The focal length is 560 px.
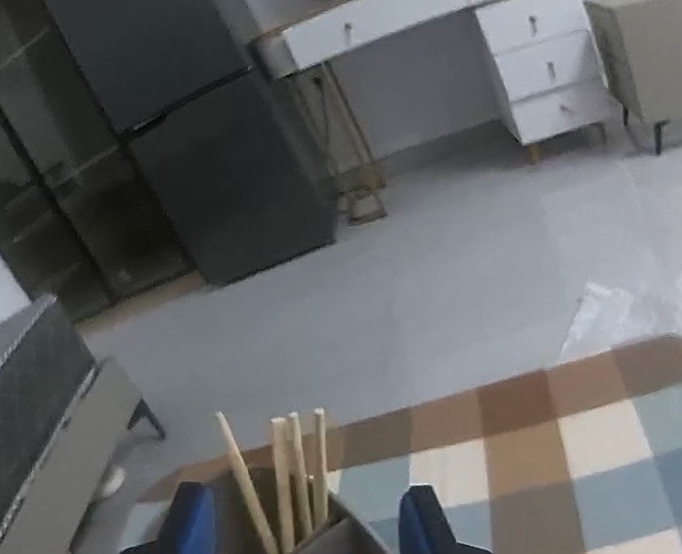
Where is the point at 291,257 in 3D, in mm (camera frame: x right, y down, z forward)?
(-165, -65, 1896)

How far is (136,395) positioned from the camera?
1.204 m

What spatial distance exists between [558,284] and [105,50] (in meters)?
1.441

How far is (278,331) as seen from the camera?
1.492 m

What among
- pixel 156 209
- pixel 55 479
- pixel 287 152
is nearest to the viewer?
pixel 55 479

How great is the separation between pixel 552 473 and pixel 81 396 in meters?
0.977

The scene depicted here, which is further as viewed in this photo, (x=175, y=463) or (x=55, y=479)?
(x=175, y=463)

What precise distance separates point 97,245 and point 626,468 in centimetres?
202.1

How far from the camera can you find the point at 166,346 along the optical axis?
1709 mm

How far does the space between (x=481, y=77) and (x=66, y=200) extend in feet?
5.380

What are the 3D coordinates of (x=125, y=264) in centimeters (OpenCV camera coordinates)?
(-81.4, -6.3, 204.1)

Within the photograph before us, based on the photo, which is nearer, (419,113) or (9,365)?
(9,365)

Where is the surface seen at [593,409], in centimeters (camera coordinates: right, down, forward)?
(19.8, 9.7, 39.9)

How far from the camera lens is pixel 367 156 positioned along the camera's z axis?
2134 mm

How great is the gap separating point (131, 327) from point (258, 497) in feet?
6.277

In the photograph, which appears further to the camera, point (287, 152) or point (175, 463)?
point (287, 152)

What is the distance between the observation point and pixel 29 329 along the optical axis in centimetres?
99.2

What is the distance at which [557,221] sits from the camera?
55.66 inches

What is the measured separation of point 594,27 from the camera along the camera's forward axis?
156.6 centimetres

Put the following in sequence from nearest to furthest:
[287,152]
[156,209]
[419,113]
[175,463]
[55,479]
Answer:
[55,479] < [175,463] < [287,152] < [156,209] < [419,113]

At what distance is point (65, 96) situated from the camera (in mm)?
1719

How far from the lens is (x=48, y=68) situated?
167.2 centimetres

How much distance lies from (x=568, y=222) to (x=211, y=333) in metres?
1.073
